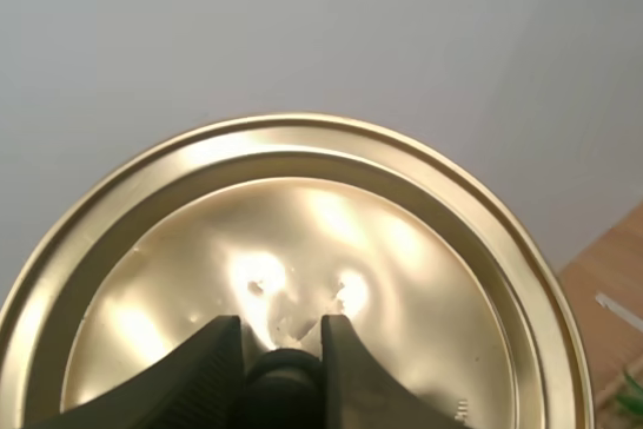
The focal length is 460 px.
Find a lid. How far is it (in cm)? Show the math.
Location: (279, 220)
Endpoints: (26, 266), (572, 321)
Span in pixels = √((572 − 26)² + (321 − 266)²) = 549 px
Real span ≈ 15.9 cm
Distance = focal length × real span ÷ span in pixels = 460 × 15.9 ÷ 549 = 13.3 cm
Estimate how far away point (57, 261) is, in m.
0.134
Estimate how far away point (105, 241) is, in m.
0.138
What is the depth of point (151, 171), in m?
0.140
